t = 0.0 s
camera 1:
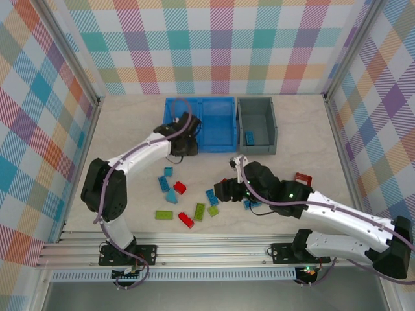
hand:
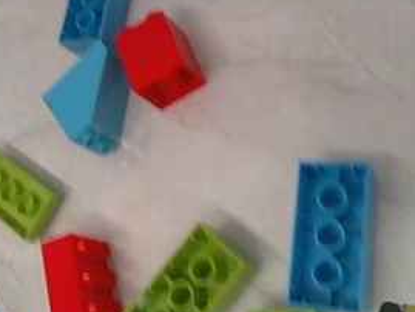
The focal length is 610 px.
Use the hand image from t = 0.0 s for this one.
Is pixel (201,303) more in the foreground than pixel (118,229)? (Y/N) Y
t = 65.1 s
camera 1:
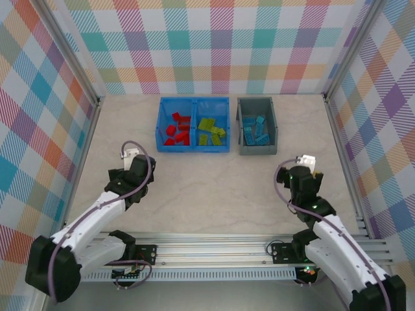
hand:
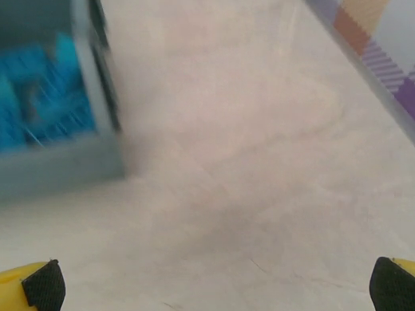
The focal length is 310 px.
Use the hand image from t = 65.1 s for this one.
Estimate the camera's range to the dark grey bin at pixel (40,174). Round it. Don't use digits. Twenty-three centimetres
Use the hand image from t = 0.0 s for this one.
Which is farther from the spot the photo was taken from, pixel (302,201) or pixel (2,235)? Pixel (2,235)
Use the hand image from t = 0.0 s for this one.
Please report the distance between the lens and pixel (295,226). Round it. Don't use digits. Twenty-seven centimetres
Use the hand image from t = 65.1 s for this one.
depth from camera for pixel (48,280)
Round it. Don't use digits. Nine centimetres
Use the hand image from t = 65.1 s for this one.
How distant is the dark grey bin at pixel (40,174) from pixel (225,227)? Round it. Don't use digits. Fifteen centimetres
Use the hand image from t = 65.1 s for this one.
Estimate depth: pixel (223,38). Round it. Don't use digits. Forty-two centimetres
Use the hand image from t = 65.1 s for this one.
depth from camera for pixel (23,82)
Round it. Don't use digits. Thirty-five centimetres
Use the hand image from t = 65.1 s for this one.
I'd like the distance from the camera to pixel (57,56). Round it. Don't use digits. Thirty-five centimetres
